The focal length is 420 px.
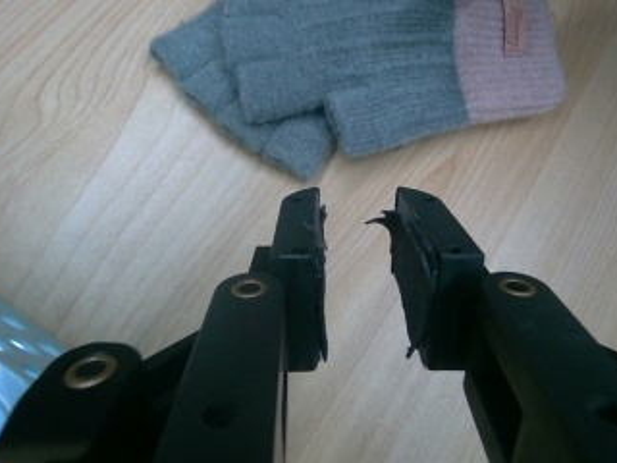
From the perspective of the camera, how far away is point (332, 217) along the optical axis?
17.9cm

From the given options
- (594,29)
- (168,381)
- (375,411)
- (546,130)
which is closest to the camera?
(168,381)

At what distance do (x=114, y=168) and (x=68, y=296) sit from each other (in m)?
0.05

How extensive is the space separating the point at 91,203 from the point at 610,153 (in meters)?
0.25

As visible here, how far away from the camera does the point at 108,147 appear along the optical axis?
0.18 m

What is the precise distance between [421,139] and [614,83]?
0.411ft

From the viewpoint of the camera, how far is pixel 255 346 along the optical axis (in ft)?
0.21

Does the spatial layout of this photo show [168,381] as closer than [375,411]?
Yes

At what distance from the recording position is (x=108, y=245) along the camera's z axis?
165mm

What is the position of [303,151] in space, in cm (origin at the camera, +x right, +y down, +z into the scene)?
(-0.2, -3.4, 17.9)

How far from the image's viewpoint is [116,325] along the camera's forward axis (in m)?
0.16

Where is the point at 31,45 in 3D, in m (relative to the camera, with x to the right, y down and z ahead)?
(-0.123, -0.083, 0.189)

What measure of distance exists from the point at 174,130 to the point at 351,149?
7.8 centimetres

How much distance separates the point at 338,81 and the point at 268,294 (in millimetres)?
129

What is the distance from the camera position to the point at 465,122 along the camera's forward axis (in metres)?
0.19

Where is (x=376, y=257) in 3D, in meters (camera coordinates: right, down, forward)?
(0.029, 0.011, 0.176)

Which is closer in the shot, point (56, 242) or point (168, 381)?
point (168, 381)

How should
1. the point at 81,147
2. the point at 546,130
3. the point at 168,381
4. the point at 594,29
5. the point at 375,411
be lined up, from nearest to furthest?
1. the point at 168,381
2. the point at 375,411
3. the point at 81,147
4. the point at 546,130
5. the point at 594,29

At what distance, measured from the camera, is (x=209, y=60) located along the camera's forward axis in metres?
0.19

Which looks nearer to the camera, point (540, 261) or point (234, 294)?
point (234, 294)

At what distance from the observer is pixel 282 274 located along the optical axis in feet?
0.27

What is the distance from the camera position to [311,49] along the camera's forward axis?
17.9 cm

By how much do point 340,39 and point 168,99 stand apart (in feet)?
0.26
